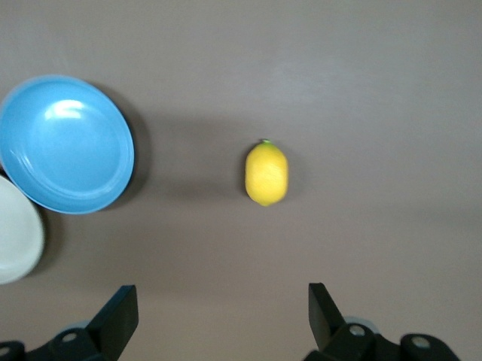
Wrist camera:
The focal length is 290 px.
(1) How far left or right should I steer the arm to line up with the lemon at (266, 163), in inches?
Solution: Right 1.8 in
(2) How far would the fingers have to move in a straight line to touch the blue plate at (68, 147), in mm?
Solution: 380 mm
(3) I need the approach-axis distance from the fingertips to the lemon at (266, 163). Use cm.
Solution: 22.6 cm
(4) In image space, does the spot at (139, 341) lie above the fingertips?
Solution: No
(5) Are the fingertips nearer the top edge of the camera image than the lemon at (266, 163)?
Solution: No
